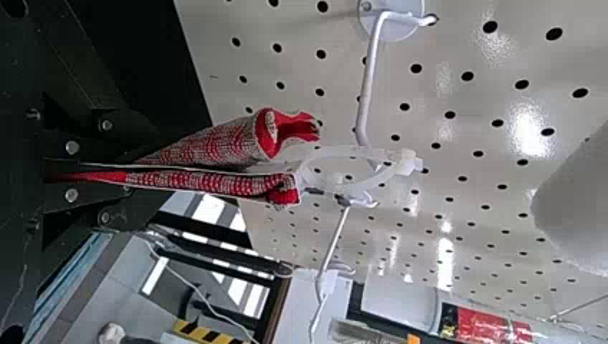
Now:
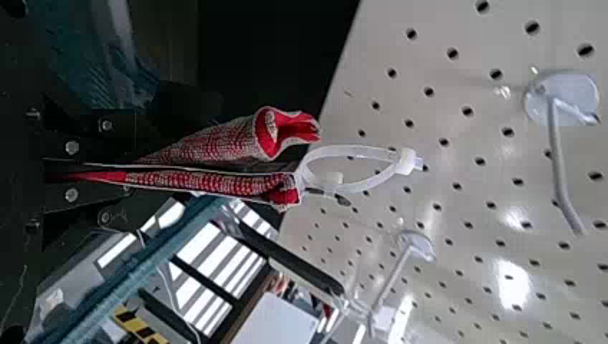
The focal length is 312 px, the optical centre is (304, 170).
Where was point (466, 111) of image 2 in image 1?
[320, 53]
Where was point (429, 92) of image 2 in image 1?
[278, 48]
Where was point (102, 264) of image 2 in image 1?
[148, 291]
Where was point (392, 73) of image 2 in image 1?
[237, 43]
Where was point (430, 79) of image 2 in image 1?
[272, 35]
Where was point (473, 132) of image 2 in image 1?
[338, 72]
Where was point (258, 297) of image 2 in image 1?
[290, 275]
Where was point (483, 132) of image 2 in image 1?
[346, 69]
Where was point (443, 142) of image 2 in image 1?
[320, 93]
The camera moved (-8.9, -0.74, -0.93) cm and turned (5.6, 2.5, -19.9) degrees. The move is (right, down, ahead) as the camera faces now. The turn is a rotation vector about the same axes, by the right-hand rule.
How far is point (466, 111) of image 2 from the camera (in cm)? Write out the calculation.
In image 1: (320, 53)
Lens distortion: small
Without the rotation = (320, 53) rotated by (-5.6, -2.5, 19.9) degrees = (339, 96)
Shift in x = 339 - 466 = -127 px
Pixels from centre = 339 - 304 = 35 px
Depth = (focal length × move right - pixels from centre × move ahead) / shift = (312 × (-8.9) - 35 × (-0.93)) / (-127) = (-2776.8 - (-32.55)) / (-127) = -2744.25 / (-127) = 21.6 cm
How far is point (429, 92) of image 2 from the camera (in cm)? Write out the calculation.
In image 1: (278, 48)
Lens distortion: small
Without the rotation = (278, 48) rotated by (-5.6, -2.5, 19.9) degrees = (302, 77)
Shift in x = 302 - 429 = -127 px
Pixels from centre = 302 - 304 = -2 px
Depth = (focal length × move right - pixels from centre × move ahead) / shift = (312 × (-8.9) - (-2) × (-0.93)) / (-127) = (-2776.8 - 1.86) / (-127) = -2778.66 / (-127) = 21.9 cm
